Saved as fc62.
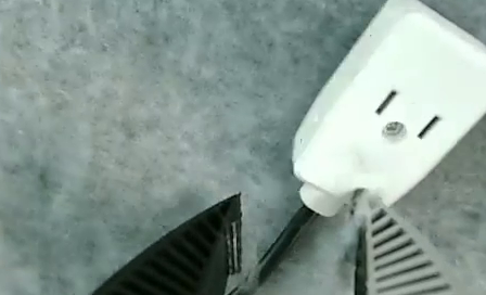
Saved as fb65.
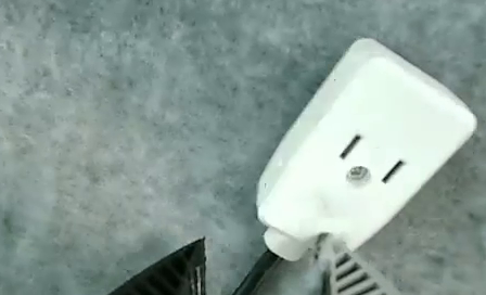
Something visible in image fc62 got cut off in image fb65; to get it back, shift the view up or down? Down.
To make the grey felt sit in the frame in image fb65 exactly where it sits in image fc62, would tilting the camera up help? No.
